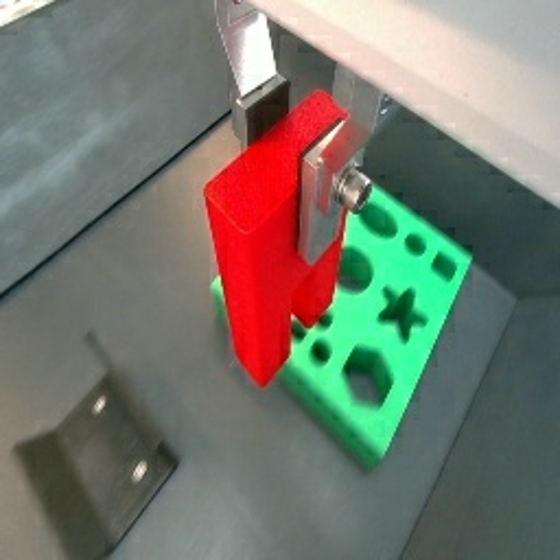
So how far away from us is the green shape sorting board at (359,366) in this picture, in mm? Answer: Approx. 397 millimetres
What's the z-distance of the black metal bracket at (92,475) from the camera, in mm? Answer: Approx. 351 millimetres
